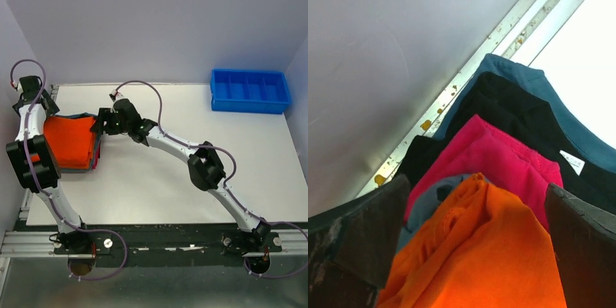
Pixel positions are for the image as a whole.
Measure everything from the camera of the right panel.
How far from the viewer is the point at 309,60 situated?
97 mm

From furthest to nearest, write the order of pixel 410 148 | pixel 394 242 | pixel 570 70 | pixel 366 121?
pixel 410 148, pixel 570 70, pixel 366 121, pixel 394 242

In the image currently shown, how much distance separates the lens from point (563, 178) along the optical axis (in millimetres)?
209

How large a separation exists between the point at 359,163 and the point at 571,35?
241 mm

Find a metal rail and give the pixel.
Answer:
[468,77]

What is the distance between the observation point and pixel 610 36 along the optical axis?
0.238 m

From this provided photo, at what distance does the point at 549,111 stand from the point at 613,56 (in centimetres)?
9.3

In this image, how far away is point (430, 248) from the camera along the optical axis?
0.461ft

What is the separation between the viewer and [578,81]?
0.803 feet

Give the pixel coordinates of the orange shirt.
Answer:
(487, 256)

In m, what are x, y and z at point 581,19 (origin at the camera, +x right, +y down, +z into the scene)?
(0.118, -0.133, 0.239)

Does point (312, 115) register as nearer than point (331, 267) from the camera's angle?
No

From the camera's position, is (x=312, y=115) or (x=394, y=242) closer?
(x=312, y=115)

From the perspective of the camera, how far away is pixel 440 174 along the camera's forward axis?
0.623 feet

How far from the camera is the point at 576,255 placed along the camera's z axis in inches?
3.78

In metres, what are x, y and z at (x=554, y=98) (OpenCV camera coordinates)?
(0.087, -0.052, 0.231)

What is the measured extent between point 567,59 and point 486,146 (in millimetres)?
137

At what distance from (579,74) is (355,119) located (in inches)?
8.27

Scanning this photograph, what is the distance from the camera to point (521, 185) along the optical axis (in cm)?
19.3
